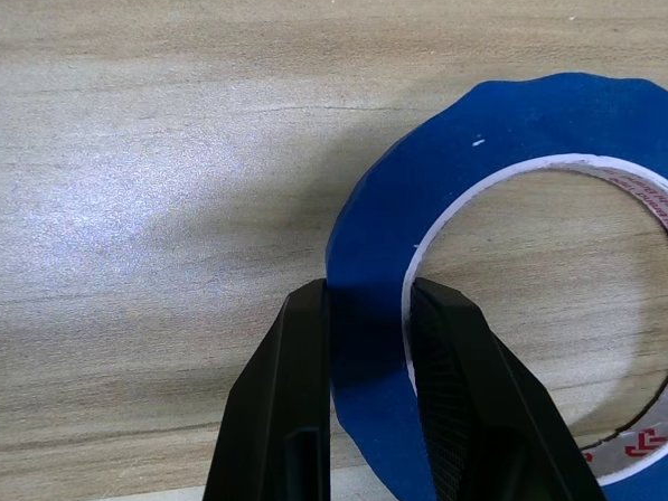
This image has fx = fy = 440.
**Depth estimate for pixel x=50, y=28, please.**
Somewhere near 9.8 centimeters.

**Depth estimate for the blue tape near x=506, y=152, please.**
Somewhere near 9.5 centimeters.

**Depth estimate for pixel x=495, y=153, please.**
Somewhere near 9.5 centimeters.

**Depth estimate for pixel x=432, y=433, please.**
Somewhere near 8.0 centimeters.

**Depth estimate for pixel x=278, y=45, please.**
Somewhere near 10.6 centimeters.

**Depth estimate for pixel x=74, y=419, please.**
Somewhere near 10.7 centimeters.

